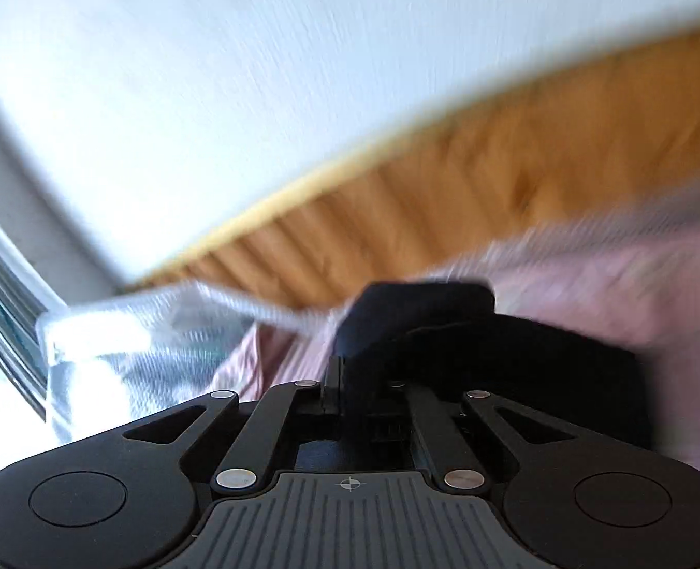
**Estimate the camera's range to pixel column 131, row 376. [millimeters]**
730

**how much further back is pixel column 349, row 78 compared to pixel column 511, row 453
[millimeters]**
318

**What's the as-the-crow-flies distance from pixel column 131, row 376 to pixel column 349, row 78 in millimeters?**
722

